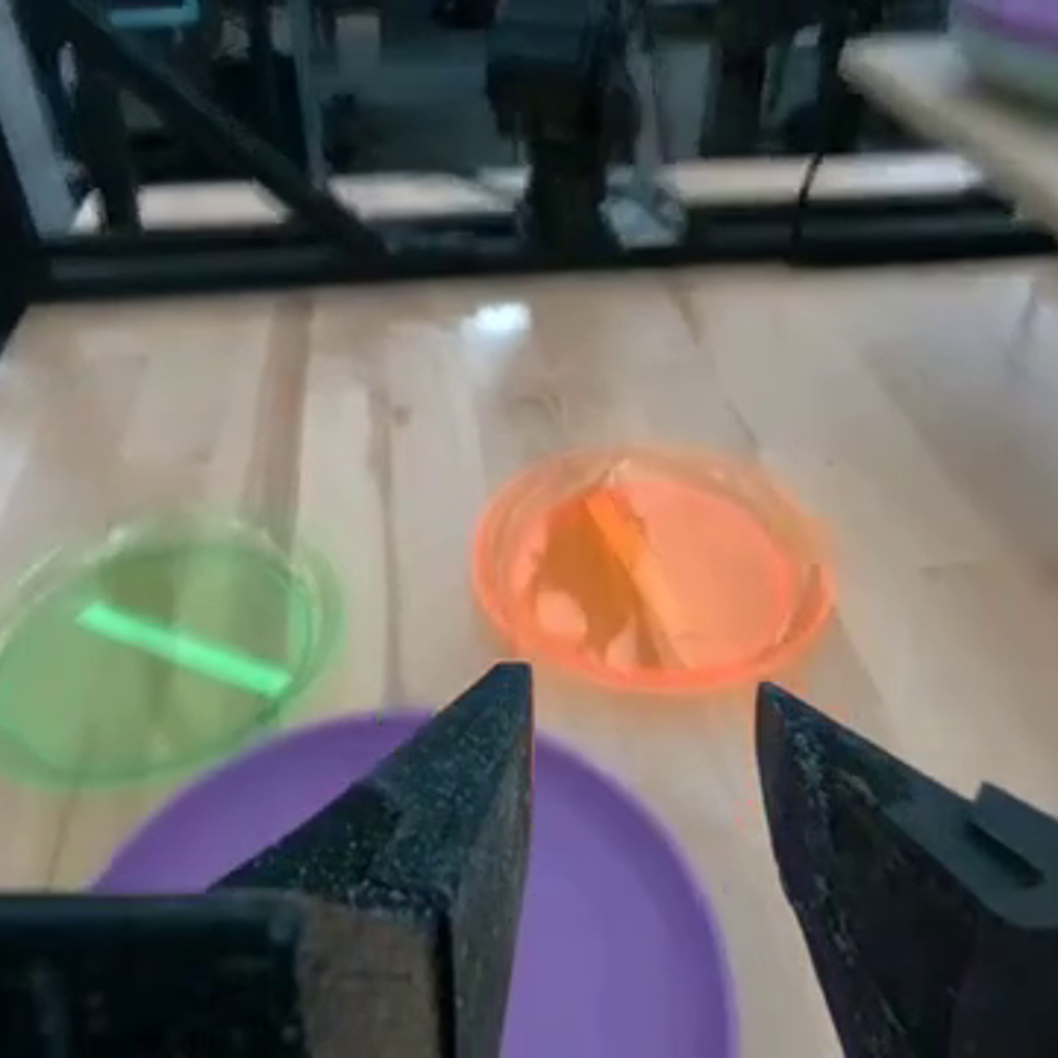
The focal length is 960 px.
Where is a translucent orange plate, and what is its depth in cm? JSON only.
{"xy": [656, 586], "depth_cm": 41.3}
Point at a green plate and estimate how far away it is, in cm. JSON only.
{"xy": [145, 648], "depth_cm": 38.4}
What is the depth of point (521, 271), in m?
0.63
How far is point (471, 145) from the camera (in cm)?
301.1
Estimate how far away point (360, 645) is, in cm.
38.7
